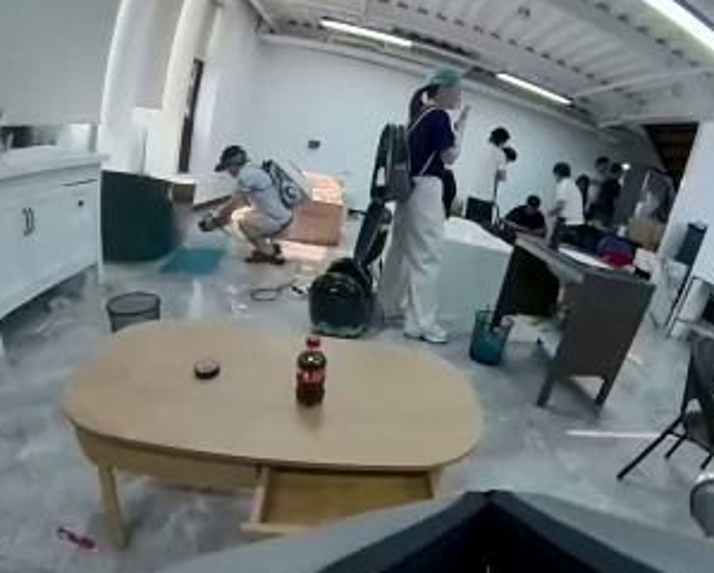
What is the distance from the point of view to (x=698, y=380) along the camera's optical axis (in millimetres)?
796

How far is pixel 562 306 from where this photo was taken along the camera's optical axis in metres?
2.144

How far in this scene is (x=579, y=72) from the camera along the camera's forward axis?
13.219 feet

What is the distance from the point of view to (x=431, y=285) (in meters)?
2.186

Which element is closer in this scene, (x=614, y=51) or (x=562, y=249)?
(x=562, y=249)

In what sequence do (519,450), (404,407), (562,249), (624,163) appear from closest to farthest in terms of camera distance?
1. (404,407)
2. (519,450)
3. (562,249)
4. (624,163)

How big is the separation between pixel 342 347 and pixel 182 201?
8.825ft

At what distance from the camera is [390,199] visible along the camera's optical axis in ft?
6.930

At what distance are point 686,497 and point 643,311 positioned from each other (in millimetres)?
945

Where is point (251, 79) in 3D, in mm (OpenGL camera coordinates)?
(-1735, 3088, -5414)

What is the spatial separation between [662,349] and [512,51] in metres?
4.197

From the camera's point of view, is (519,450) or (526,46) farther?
(526,46)

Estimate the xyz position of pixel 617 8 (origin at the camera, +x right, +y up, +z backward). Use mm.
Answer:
(2065, 2650, -2259)

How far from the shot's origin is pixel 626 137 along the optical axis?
14.509 feet

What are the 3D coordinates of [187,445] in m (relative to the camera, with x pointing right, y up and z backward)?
(-0.338, -0.289, -0.674)

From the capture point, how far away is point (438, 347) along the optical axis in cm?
217.2

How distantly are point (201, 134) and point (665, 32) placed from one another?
208.84 inches

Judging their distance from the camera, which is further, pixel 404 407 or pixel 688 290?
pixel 688 290

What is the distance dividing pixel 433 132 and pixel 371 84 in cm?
399.1

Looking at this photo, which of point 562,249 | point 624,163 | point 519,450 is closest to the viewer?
point 519,450

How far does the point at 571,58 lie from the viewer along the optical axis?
12.191 ft

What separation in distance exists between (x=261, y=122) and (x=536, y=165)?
13.686ft

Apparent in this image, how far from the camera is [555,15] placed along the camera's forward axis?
2.935m
